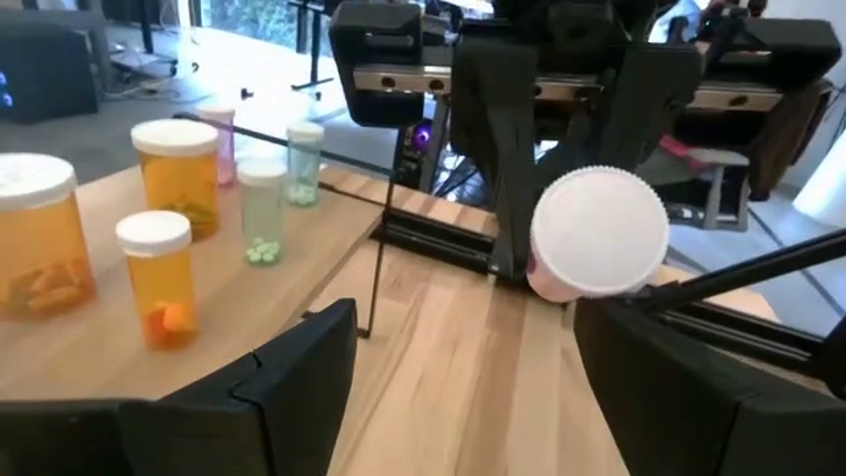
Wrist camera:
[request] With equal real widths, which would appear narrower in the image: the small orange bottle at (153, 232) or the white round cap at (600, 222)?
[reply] the small orange bottle
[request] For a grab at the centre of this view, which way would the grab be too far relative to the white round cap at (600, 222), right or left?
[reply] left
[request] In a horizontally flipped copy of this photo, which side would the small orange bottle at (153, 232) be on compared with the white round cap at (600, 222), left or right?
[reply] right
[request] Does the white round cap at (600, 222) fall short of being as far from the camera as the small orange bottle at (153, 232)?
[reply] yes
